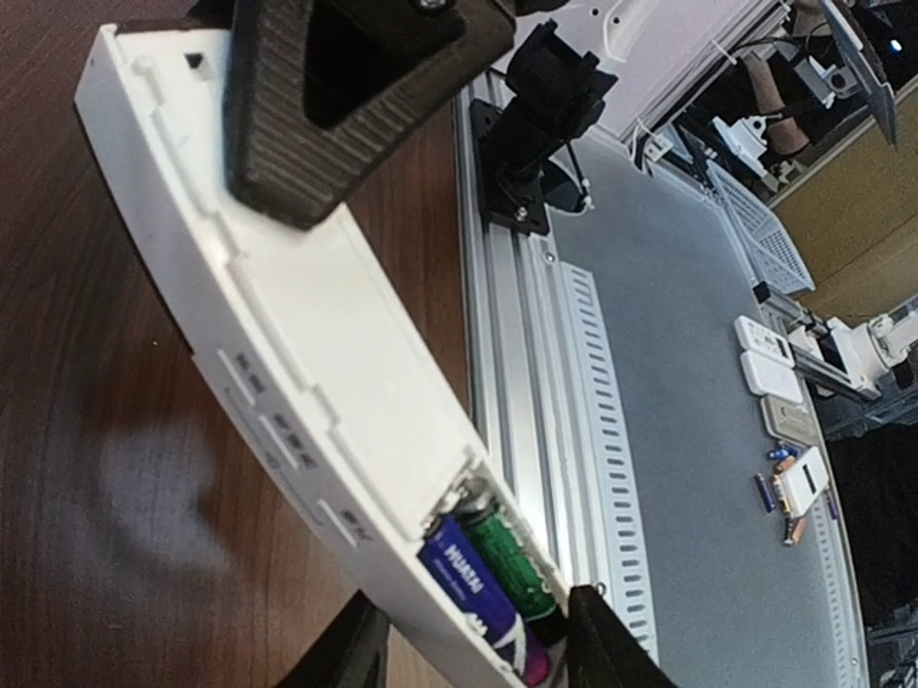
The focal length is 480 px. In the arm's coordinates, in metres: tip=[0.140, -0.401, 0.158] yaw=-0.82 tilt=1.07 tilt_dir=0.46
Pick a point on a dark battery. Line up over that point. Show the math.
Dark battery: pixel (492, 536)
Going straight down, the gripper lands at: (476, 608)
Offset right in the image ≈ -0.007 m, ignoring height (the point only appears right of the landing spot because of the viewpoint)
Offset up in the image ≈ 0.012 m
Image right, in the arm's axes = (cos(yaw), sin(yaw)) = (cos(-0.82), sin(-0.82)) = (0.682, -0.731)
Image up, in the arm's axes = (-sin(yaw), cos(yaw)) = (0.731, 0.682)
Move = offset right · image right + offset up · image up = -0.007 · (0.682, -0.731) + 0.012 · (0.731, 0.682) = (0.004, 0.013) m
Target = tip + move = (0.140, -0.401) + (0.004, 0.013) = (0.144, -0.388) m
Distance to move = √(0.004² + 0.013²) = 0.014 m
Lined up before moving (within 0.02 m)? 0.014 < 0.02, so yes
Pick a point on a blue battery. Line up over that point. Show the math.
Blue battery: pixel (448, 555)
Going straight down, the gripper lands at: (476, 608)
Offset right in the image ≈ -0.017 m
Offset up in the image ≈ 0.006 m
Image right, in the arm's axes = (cos(yaw), sin(yaw)) = (cos(-0.82), sin(-0.82)) = (0.682, -0.731)
Image up, in the arm's axes = (-sin(yaw), cos(yaw)) = (0.731, 0.682)
Move = offset right · image right + offset up · image up = -0.017 · (0.682, -0.731) + 0.006 · (0.731, 0.682) = (-0.007, 0.017) m
Target = tip + move = (0.140, -0.401) + (-0.007, 0.017) = (0.133, -0.384) m
Distance to move = √((-0.007)² + 0.017²) = 0.018 m
Lined up before moving (within 0.02 m)? 0.018 < 0.02, so yes
